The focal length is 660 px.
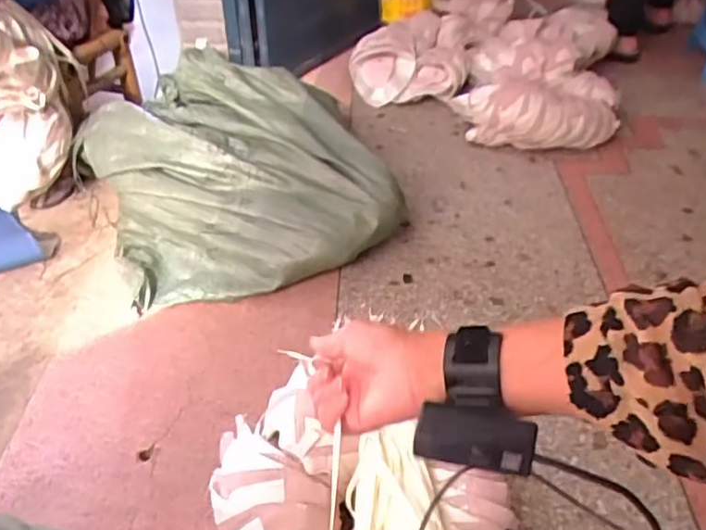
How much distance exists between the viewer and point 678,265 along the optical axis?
1.384m

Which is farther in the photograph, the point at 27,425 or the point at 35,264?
the point at 35,264

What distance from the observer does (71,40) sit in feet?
5.343

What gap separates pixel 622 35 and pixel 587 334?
2.241 meters

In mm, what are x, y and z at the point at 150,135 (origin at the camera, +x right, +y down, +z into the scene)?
(-430, -274, 1392)

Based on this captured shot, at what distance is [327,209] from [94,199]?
65.0 centimetres

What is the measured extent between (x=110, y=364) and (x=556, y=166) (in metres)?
1.212

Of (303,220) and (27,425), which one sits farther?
(303,220)

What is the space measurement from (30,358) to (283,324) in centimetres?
47.6

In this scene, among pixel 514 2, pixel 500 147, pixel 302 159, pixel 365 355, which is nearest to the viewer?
pixel 365 355

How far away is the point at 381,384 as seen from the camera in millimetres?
446

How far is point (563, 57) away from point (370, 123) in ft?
1.947

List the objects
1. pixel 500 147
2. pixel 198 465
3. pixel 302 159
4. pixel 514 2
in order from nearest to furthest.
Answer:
1. pixel 198 465
2. pixel 302 159
3. pixel 500 147
4. pixel 514 2

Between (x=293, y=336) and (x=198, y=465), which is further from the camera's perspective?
(x=293, y=336)

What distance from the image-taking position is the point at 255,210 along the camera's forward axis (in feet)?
4.217

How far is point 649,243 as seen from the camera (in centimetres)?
146.0

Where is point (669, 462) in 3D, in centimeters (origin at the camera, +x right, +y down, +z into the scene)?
(17.4, 10.8, 35.9)

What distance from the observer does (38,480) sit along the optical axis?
987mm

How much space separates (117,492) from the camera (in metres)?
0.982

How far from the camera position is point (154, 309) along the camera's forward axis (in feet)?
4.168

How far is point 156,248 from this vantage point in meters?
1.373

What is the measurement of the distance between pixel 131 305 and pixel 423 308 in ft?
1.849

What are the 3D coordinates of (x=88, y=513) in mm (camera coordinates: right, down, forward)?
(-384, 361, 954)
